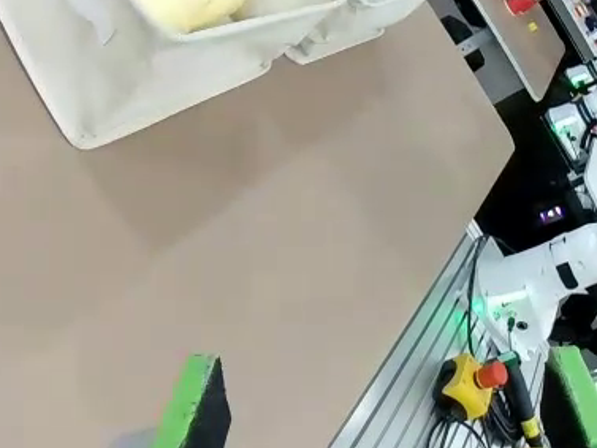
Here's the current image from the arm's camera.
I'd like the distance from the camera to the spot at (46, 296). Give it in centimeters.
35.7
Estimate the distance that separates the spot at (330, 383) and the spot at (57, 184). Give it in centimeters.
28.6
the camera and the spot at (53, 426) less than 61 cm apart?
yes
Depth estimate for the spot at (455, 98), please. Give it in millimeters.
974
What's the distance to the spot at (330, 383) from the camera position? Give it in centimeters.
50.3
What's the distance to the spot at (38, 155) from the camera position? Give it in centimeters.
39.0
